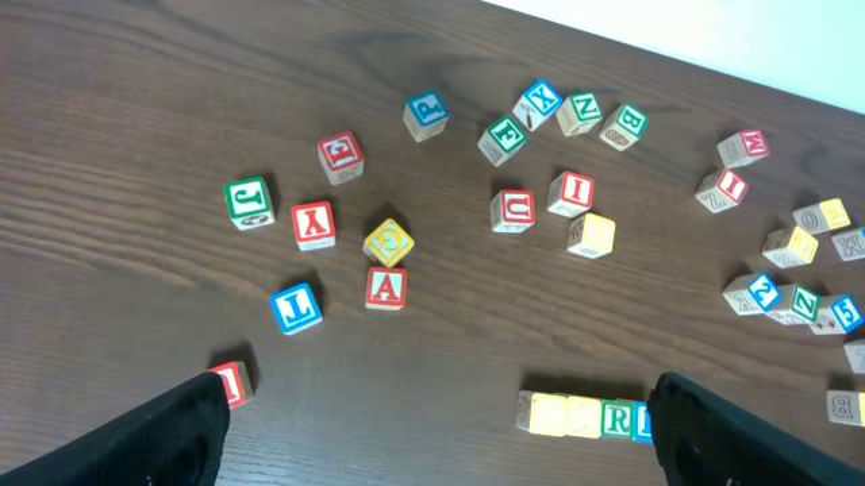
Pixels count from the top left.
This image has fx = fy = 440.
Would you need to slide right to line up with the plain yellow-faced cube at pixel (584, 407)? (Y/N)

Y

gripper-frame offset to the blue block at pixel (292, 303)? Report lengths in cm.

left: 10.7 cm; down: 11.3 cm; forward: 20.5 cm

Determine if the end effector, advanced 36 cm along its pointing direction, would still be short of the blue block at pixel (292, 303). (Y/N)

N

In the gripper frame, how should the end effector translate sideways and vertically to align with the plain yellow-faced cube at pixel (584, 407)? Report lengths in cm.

right: 12.1 cm; down: 20.4 cm

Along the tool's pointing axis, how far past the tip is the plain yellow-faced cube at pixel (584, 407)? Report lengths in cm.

19.0 cm

